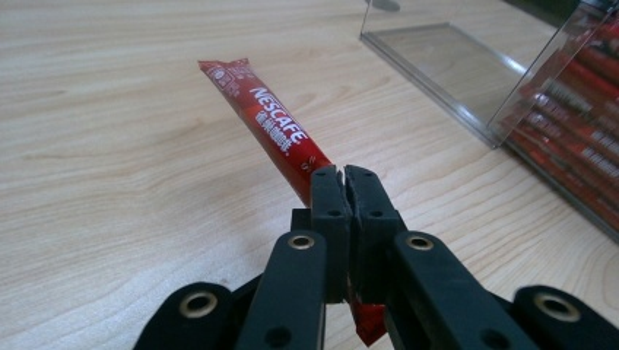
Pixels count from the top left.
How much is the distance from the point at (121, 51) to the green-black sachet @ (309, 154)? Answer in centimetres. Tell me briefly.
I can't spot any green-black sachet.
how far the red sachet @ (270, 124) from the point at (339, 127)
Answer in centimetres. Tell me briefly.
Close to 10.1 cm.
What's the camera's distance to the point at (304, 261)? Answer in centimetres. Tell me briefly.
It's roughly 6.5 cm from the lens.
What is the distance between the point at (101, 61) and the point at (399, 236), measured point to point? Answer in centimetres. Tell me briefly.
Somewhere around 26.6 cm.
